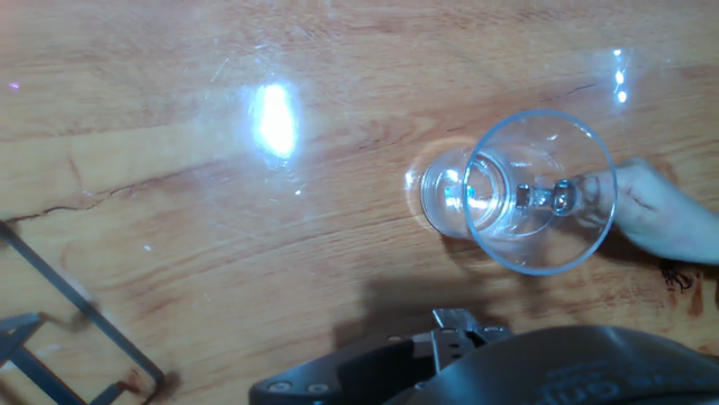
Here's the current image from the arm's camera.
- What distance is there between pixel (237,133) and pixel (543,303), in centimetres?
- about 28.2 centimetres
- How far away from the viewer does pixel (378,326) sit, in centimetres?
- about 40.8 centimetres
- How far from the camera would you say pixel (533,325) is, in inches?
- about 16.6 inches
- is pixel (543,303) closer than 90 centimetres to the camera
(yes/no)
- yes
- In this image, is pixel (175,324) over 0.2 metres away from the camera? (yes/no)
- yes
